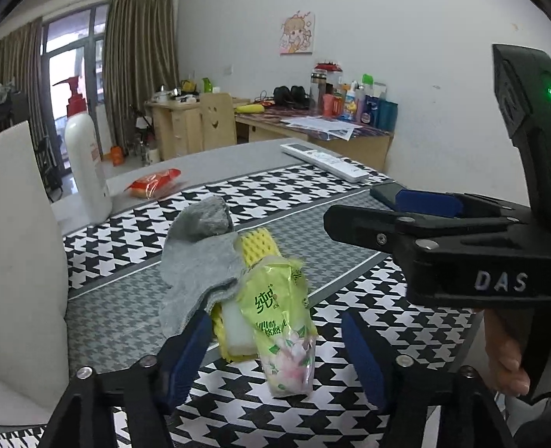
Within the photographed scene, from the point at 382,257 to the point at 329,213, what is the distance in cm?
14.0

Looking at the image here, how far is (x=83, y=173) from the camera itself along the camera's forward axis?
0.211 meters

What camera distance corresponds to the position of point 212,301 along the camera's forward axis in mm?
145

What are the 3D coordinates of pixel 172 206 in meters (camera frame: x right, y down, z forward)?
(-0.133, -0.025, 0.289)

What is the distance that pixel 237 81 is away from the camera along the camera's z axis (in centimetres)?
181.9

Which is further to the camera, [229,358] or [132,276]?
[132,276]

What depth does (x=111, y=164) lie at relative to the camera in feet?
8.700

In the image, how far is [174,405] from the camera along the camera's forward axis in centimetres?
5.5

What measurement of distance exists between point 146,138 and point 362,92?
2.542 meters

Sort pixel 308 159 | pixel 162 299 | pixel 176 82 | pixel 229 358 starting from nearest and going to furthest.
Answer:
1. pixel 229 358
2. pixel 162 299
3. pixel 308 159
4. pixel 176 82

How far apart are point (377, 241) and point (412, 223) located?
20 millimetres

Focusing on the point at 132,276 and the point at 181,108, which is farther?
the point at 181,108

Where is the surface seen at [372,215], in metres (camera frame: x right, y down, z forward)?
(0.043, -0.005, 0.101)

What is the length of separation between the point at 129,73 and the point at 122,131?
87.7cm

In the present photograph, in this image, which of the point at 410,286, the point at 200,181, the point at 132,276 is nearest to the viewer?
the point at 410,286

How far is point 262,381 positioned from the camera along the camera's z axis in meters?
0.123

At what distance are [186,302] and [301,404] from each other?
0.325 ft

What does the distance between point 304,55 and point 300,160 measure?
1.196 meters

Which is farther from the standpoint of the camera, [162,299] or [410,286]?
[162,299]

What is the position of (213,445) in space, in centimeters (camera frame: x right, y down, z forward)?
(-3.5, 12.0, 8.5)

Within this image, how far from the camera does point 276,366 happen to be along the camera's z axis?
4.21 inches

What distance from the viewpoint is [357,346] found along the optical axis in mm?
83

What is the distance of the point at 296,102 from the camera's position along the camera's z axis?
1187 millimetres
